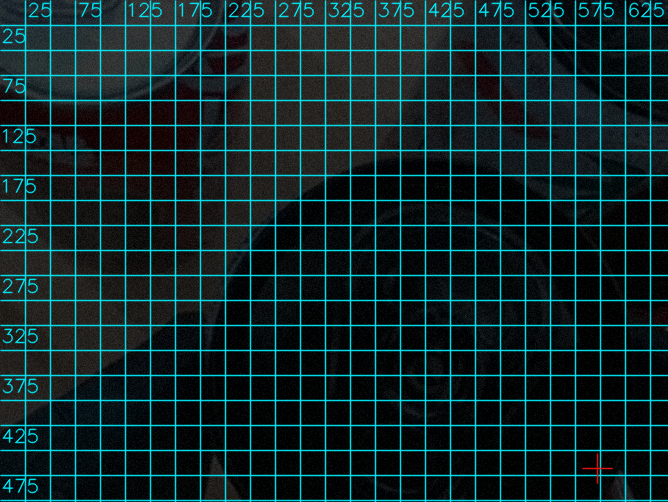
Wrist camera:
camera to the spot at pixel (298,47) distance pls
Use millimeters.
285 mm
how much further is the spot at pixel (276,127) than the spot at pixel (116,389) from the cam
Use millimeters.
194 mm
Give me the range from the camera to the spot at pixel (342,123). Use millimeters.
279 mm
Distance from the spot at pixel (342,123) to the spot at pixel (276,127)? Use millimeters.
26 mm
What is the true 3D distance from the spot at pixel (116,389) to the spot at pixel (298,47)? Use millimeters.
227 mm
